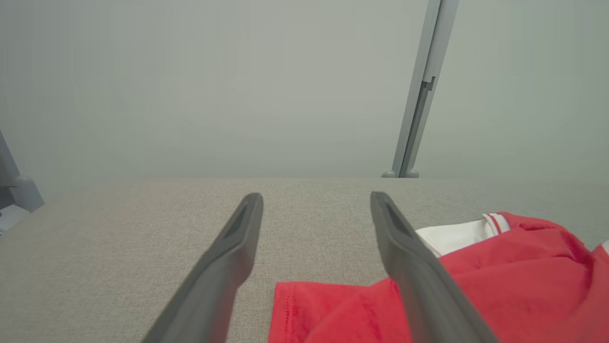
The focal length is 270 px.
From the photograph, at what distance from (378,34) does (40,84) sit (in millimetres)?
723

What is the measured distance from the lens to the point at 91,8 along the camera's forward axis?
50.7cm

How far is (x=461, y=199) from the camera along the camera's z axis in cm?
40.0

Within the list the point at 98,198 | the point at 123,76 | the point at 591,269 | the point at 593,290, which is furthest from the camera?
the point at 123,76

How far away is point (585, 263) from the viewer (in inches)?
9.10

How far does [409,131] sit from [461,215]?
0.41 meters

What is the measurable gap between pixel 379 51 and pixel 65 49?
0.65m

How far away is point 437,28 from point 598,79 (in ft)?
1.69

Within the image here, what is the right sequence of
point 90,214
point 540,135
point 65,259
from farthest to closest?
point 540,135
point 90,214
point 65,259

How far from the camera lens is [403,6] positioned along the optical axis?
22.26 inches

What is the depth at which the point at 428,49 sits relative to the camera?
2.035 feet

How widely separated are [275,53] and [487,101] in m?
0.56

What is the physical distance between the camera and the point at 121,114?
61.4cm

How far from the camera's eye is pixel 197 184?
41.9 centimetres

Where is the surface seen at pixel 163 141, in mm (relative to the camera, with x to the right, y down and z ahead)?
(-331, -70, 656)

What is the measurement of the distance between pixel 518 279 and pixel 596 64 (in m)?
0.85

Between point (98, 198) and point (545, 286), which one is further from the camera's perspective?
point (98, 198)

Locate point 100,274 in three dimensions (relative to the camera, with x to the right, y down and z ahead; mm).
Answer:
(-188, 95, 258)

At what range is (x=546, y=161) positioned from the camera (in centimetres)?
78.9

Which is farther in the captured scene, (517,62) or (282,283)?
(517,62)

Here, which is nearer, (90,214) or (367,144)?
(90,214)

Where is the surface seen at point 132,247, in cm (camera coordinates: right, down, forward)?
(-17.7, 7.9, 29.0)

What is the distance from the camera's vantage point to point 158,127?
637 millimetres
